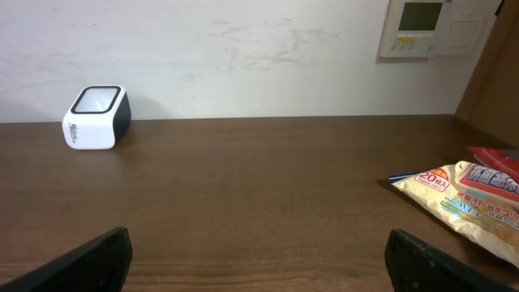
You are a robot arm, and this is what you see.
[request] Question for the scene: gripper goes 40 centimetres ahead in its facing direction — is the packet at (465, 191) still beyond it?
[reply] Nope
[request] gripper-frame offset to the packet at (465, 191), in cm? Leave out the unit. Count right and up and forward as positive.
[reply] (+26.4, -12.0, +20.7)
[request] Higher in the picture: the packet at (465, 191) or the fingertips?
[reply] The packet at (465, 191)
